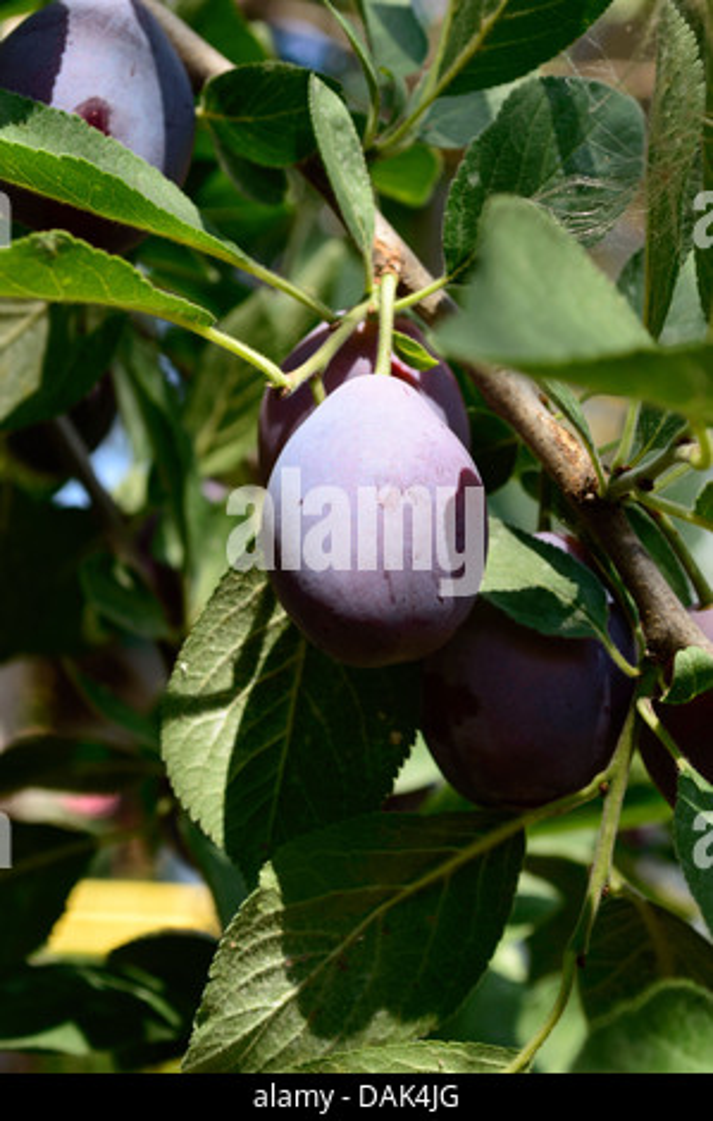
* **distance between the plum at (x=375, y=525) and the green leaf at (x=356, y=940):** 0.084 metres
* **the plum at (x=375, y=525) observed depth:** 0.337 metres
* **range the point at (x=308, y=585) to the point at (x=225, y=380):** 0.229 metres
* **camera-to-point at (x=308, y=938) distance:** 0.375 metres
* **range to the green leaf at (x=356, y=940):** 0.378 metres
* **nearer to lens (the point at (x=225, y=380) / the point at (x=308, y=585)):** The point at (x=308, y=585)
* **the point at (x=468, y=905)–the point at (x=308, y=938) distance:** 0.033 metres
